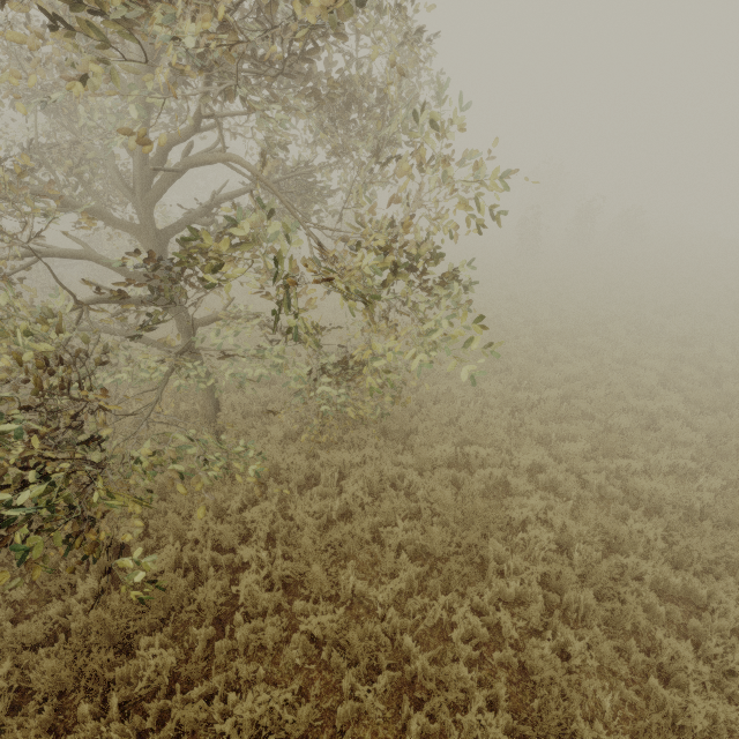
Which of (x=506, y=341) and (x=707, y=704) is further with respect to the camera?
(x=506, y=341)

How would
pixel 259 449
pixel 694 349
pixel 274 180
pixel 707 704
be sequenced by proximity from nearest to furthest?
pixel 707 704, pixel 274 180, pixel 259 449, pixel 694 349

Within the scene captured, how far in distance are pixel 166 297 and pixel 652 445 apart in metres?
9.72

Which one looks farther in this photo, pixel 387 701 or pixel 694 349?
pixel 694 349

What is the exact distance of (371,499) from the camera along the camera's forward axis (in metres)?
6.52

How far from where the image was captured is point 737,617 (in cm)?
529

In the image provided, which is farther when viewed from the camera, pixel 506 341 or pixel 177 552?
pixel 506 341

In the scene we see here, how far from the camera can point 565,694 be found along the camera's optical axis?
4457 millimetres

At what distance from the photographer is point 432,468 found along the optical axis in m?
7.67

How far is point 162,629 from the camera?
5.16 metres

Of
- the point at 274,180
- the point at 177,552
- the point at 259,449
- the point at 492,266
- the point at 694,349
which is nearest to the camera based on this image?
the point at 177,552

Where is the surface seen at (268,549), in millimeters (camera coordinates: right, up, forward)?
(-1715, -3048, 6273)

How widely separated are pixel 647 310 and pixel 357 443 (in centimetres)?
1533

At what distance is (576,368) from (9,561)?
13451mm

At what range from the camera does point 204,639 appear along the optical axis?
16.3 ft

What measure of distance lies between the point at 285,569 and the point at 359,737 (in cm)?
201

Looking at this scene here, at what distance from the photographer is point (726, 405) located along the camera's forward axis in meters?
9.57

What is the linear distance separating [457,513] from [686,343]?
12.1 meters

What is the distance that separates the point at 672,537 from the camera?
647 centimetres

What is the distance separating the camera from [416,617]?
16.7ft

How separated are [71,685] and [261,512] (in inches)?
124

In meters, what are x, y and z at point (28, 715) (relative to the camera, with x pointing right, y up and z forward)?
(-4.00, -4.05, 4.33)

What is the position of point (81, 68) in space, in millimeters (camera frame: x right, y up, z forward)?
(-2105, 2197, 2699)
